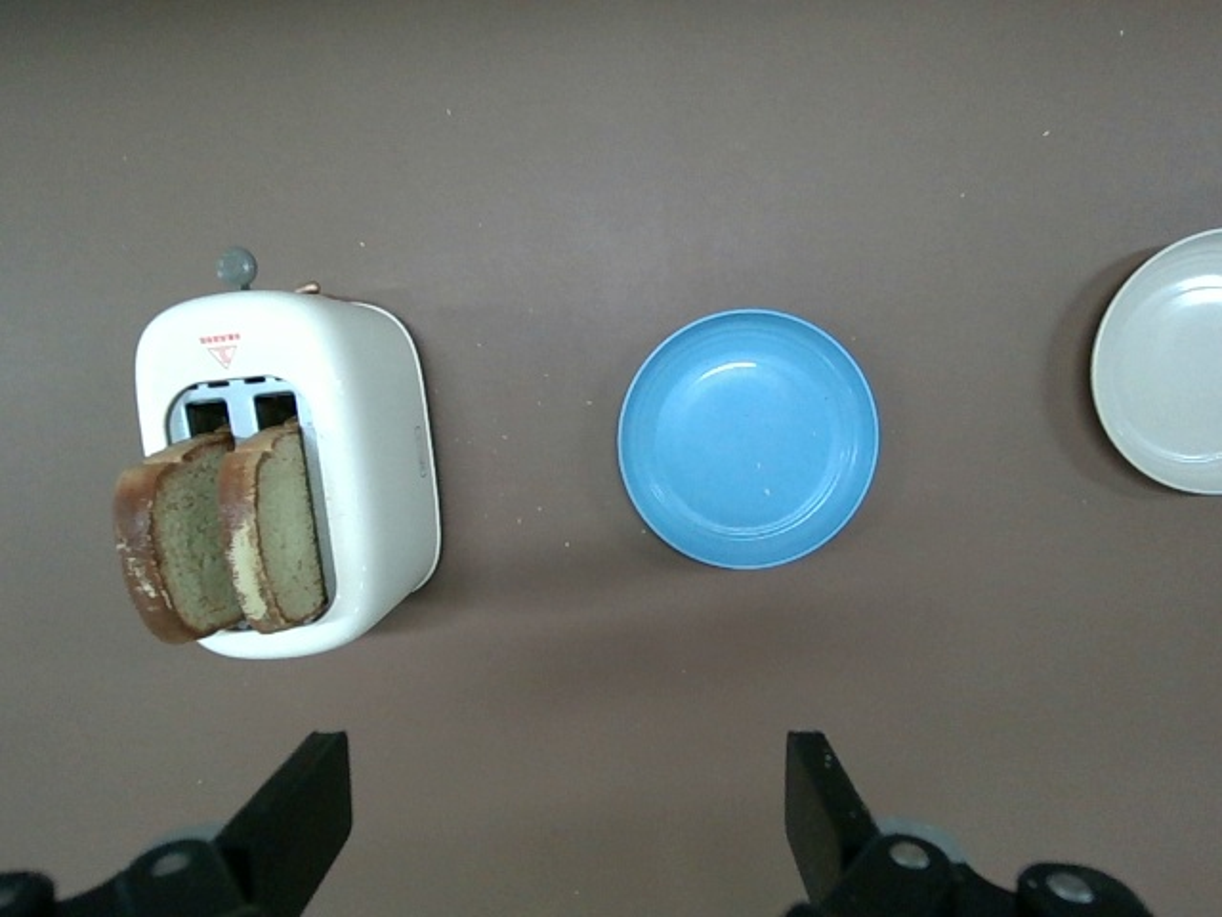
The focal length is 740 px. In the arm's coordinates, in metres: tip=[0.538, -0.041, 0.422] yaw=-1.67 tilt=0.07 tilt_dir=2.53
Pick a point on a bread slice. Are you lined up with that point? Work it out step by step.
Bread slice: at (167, 526)
Spot straight below the gripper: (622, 467)
Error right in the picture ≈ -0.227 m
Error up in the picture ≈ 0.003 m
Picture right, in the arm's axes = (cos(yaw), sin(yaw)) = (cos(-1.67), sin(-1.67)) = (-0.099, -0.995)
Picture up, in the arm's axes = (-sin(yaw), cos(yaw)) = (0.995, -0.099)
Move = error right × picture right + error up × picture up = -0.227 × (-0.099, -0.995) + 0.003 × (0.995, -0.099) = (0.025, 0.226) m
Goal = tip + move = (0.538, -0.041) + (0.025, 0.226) = (0.563, 0.185) m
Length of the move = √(0.025² + 0.226²) = 0.227 m
Lined up (within 0.02 m)? 0.227 ≥ 0.02, so no
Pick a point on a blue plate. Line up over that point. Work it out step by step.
Blue plate: at (749, 419)
Spot straight below the gripper: (622, 467)
Error right in the picture ≈ 0.099 m
Error up in the picture ≈ 0.034 m
Picture right, in the arm's axes = (cos(yaw), sin(yaw)) = (cos(-1.67), sin(-1.67)) = (-0.099, -0.995)
Picture up, in the arm's axes = (-sin(yaw), cos(yaw)) = (0.995, -0.099)
Move = error right × picture right + error up × picture up = 0.099 × (-0.099, -0.995) + 0.034 × (0.995, -0.099) = (0.024, -0.102) m
Goal = tip + move = (0.538, -0.041) + (0.024, -0.102) = (0.562, -0.143) m
Length of the move = √(0.024² + (-0.102)²) = 0.105 m
Lined up already (within 0.02 m)? 0.105 ≥ 0.02, so no
